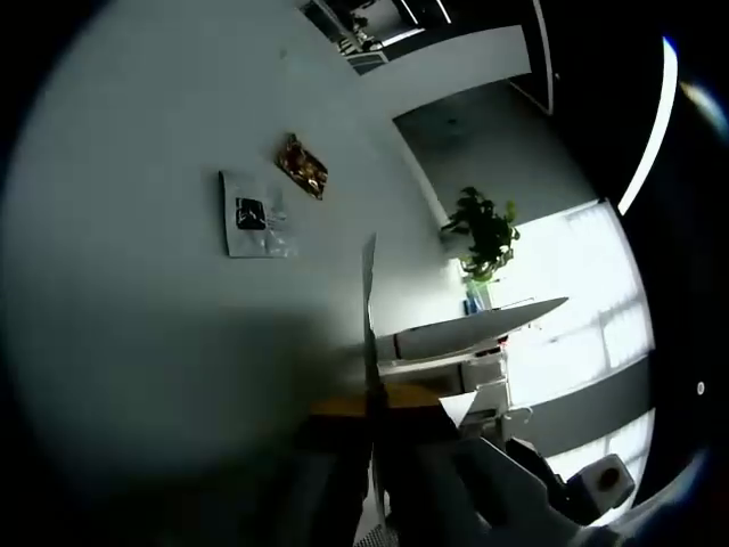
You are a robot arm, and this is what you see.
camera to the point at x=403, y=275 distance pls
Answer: 0.385 m.
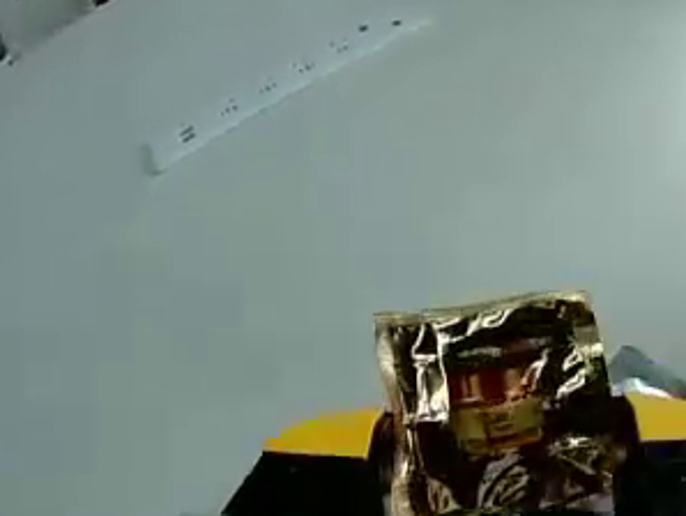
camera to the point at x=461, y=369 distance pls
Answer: 0.121 m.
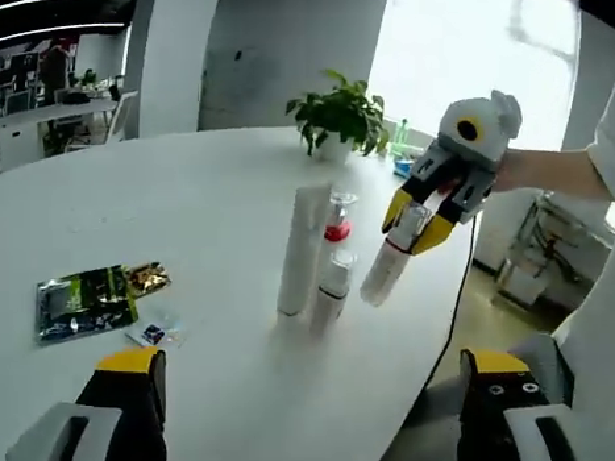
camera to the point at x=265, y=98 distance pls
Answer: 2.901 m.
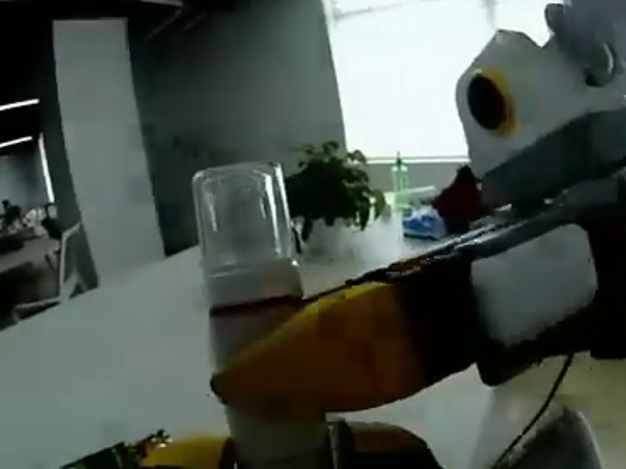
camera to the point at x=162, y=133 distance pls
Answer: 3.549 m.
